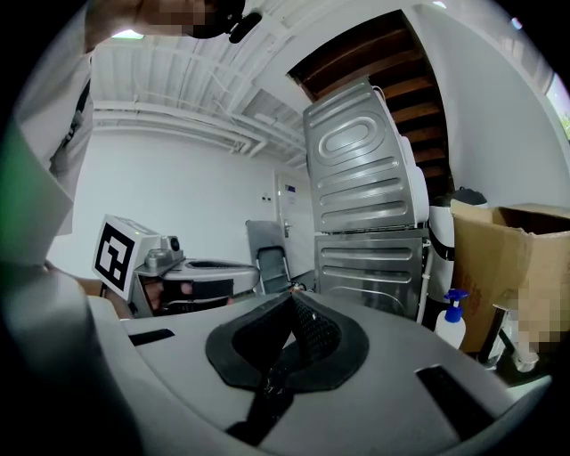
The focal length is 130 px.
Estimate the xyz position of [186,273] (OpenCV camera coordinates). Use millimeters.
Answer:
(-100, 46, 107)

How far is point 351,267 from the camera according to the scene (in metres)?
0.56

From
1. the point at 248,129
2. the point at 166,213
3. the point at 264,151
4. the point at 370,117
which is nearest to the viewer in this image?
the point at 370,117

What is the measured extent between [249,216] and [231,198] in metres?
0.38

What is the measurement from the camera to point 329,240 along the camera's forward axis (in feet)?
2.10

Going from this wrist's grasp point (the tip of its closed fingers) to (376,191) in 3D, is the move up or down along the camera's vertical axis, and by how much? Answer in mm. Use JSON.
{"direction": "up", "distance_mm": 192}

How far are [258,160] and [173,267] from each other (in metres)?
2.37

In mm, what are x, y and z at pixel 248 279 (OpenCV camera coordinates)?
(-43, 55, 131)

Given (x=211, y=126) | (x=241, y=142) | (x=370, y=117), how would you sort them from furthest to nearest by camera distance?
(x=241, y=142) > (x=211, y=126) > (x=370, y=117)

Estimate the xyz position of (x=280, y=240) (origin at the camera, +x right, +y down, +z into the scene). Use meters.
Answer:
(-0.141, 0.218, 2.090)

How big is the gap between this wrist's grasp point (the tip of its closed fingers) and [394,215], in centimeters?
52.8

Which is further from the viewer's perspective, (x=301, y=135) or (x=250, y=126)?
(x=301, y=135)

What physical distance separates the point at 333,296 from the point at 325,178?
598 millimetres

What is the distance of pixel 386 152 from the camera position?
0.44m

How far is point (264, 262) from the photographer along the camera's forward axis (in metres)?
1.77

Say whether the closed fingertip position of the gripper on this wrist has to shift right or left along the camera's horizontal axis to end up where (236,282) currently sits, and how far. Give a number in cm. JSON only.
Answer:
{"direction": "left", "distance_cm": 4.7}

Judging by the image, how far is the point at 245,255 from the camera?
1.80 meters

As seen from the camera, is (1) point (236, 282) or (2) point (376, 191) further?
(2) point (376, 191)

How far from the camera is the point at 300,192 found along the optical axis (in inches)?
107.19

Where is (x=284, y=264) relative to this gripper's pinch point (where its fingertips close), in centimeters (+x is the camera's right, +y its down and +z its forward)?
(-7.6, 52.6, 189.6)

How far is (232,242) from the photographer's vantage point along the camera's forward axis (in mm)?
1699

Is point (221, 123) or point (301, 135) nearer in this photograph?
point (221, 123)

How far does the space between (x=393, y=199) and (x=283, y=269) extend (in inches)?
70.15

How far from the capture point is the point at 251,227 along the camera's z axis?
1.77 m

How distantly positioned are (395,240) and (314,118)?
0.78 meters

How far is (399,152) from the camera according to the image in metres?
0.40

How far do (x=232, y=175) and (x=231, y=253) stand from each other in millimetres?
1115
